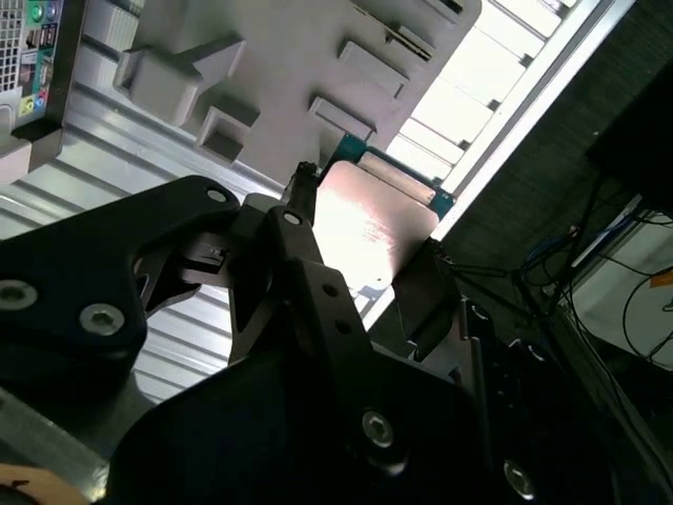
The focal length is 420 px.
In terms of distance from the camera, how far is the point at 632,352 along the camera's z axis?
1456 mm

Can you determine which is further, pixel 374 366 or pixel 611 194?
pixel 611 194

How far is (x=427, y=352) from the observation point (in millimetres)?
123

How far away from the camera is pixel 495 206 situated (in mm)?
1308

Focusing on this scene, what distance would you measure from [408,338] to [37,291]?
4.06 inches

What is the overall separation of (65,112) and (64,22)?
6.9 centimetres

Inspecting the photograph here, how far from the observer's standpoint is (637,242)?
1.215 meters

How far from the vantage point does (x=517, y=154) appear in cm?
121.5

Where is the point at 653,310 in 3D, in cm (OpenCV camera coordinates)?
(104.6, 19.8, 135.3)

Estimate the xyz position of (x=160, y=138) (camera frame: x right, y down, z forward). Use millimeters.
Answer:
(-155, -100, 370)

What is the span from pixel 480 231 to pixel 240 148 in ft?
3.739

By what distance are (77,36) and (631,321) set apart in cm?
164.4

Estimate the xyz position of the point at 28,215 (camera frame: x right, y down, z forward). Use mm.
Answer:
(-306, -35, 413)

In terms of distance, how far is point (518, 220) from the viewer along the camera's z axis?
133.1 centimetres

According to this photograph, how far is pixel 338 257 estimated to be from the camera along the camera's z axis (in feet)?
0.493

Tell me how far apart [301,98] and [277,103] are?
2.1 centimetres

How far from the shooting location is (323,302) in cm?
8.1

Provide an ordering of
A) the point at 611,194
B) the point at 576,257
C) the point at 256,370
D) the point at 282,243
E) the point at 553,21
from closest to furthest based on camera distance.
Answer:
the point at 256,370
the point at 282,243
the point at 553,21
the point at 576,257
the point at 611,194

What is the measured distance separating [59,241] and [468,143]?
351 mm

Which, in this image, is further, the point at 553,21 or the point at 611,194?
the point at 611,194

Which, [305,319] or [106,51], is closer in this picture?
[305,319]

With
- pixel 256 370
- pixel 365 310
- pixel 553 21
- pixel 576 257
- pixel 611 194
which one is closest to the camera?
pixel 256 370

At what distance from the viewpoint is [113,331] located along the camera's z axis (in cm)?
6.2
